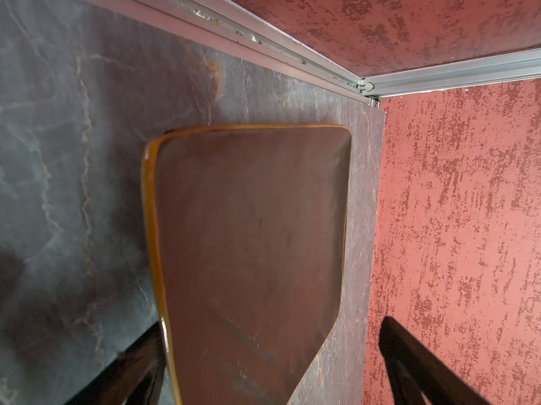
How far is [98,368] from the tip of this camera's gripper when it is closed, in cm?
7.9

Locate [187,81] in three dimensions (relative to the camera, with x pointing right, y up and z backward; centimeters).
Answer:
(-4.3, 5.9, -11.9)

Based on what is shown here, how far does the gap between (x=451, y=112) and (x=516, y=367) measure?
1.457 feet

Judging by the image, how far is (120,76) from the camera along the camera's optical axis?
0.10 metres

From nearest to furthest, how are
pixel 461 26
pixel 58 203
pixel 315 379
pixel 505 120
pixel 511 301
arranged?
pixel 58 203
pixel 461 26
pixel 315 379
pixel 505 120
pixel 511 301

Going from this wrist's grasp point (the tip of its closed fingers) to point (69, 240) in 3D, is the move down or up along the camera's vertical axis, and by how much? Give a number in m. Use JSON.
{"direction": "up", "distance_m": 0.037}

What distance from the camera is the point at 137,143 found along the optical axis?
0.10m

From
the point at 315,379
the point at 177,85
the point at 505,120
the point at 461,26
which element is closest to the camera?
the point at 177,85

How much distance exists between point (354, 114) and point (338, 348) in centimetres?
35.1

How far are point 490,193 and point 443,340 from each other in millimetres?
298

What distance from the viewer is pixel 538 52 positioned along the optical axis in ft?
0.98

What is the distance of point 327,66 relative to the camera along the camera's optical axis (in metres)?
0.34

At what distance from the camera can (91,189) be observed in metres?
0.09

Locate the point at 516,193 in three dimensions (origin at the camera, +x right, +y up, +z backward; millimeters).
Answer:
(400, 14, -362)

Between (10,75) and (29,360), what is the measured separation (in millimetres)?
92

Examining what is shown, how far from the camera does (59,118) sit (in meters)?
0.08

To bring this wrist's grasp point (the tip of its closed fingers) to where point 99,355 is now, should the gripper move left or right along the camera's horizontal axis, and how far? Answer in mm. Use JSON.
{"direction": "left", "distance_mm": 76}

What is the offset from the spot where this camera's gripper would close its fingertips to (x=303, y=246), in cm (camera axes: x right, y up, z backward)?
(2.7, 1.5, -10.4)

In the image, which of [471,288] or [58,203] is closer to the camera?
[58,203]

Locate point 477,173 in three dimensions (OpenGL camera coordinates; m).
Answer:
(0.360, 0.047, -0.388)

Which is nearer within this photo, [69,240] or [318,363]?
[69,240]

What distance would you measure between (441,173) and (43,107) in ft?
1.72

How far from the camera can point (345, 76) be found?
39.0cm

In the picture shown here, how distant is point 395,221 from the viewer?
486mm

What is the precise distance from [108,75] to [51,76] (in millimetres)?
18

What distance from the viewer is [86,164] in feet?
0.30

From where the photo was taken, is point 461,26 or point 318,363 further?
point 318,363
